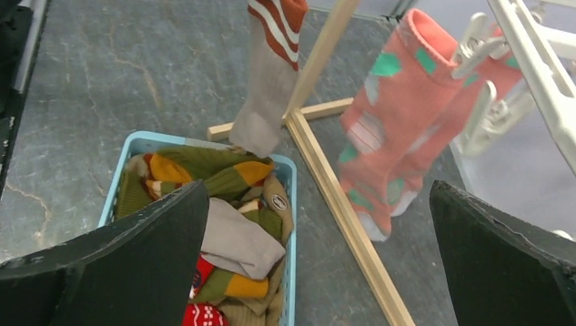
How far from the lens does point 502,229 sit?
0.300 feet

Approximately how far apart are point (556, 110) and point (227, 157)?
378 mm

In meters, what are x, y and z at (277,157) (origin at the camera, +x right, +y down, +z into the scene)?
(-0.012, -0.008, 0.522)

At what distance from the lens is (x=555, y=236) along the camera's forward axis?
0.088 m

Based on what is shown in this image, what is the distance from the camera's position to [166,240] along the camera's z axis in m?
0.113

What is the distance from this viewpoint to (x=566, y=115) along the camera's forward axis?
6.45 inches

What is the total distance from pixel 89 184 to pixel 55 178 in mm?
38

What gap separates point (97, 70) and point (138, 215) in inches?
22.64

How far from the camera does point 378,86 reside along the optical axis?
0.385 metres

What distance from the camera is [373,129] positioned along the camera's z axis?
1.388 feet

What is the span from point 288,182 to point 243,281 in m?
0.141

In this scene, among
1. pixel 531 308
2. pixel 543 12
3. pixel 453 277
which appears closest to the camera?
pixel 531 308

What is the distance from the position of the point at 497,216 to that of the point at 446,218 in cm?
2.8

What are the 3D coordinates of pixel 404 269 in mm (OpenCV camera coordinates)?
(178, 162, 591)

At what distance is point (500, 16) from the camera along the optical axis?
0.240m

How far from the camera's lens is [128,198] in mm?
456

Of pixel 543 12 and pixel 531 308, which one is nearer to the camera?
pixel 531 308

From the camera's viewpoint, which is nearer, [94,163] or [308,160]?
[94,163]

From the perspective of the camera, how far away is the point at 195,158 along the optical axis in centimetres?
48.8

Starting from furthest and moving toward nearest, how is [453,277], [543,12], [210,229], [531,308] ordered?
1. [210,229]
2. [543,12]
3. [453,277]
4. [531,308]

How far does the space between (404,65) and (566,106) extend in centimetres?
18.5

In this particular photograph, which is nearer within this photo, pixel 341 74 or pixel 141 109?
pixel 141 109

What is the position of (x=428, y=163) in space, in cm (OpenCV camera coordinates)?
(16.2, 0.1, 44.1)
